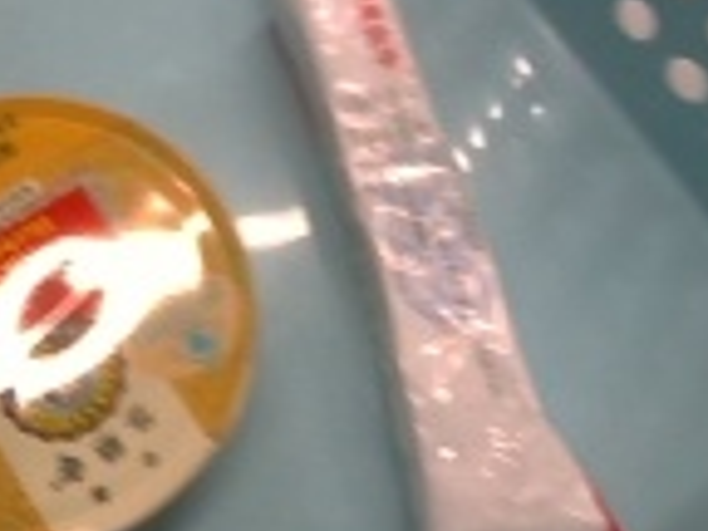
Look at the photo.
i need the depth for point [444, 479]
Answer:
17.0 cm
is point [577, 336] further away than 40 cm from cam
Answer:
No
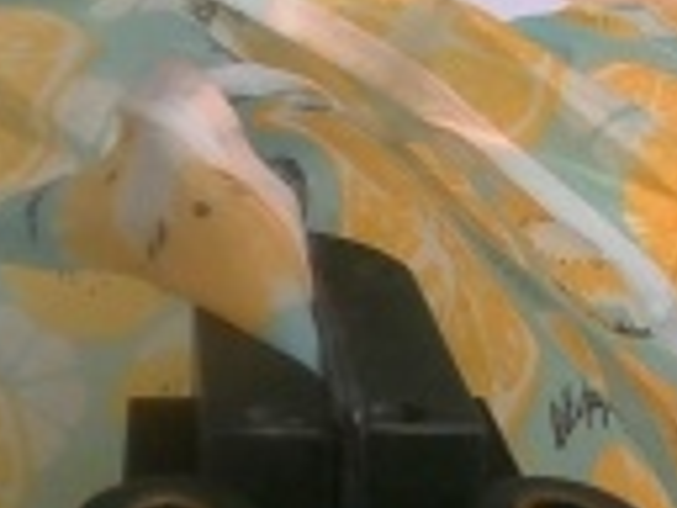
i need the depth for point [637, 87]
Answer:
35.3 cm
is point [304, 388] further away than 6 cm from cam
Answer:
Yes
